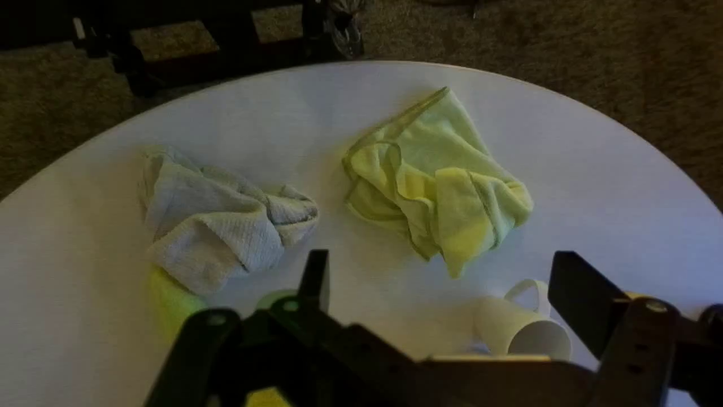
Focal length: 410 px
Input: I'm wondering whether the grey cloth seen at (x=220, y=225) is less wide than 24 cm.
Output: Yes
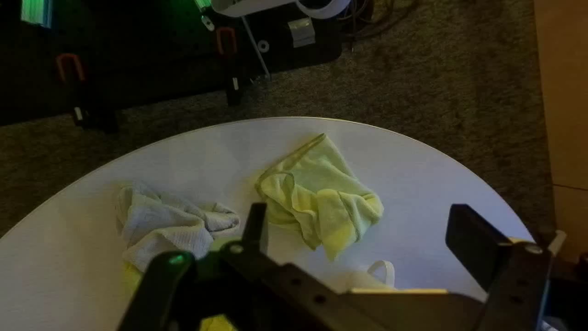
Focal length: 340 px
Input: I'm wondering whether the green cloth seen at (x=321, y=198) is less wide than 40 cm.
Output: Yes
